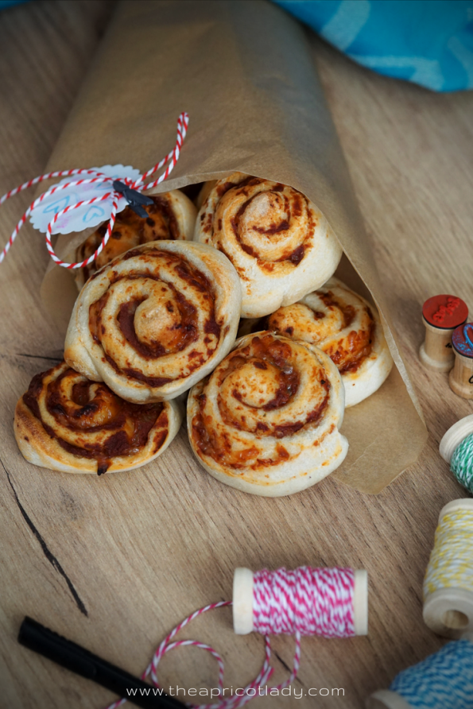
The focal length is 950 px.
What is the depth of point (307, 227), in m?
0.38
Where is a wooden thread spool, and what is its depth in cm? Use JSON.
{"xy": [247, 602], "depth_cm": 33.2}
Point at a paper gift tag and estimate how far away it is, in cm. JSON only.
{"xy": [79, 195], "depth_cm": 41.0}
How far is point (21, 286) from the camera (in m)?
0.44
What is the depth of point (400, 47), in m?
0.51
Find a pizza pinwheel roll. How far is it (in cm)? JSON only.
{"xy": [155, 320], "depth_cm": 35.8}
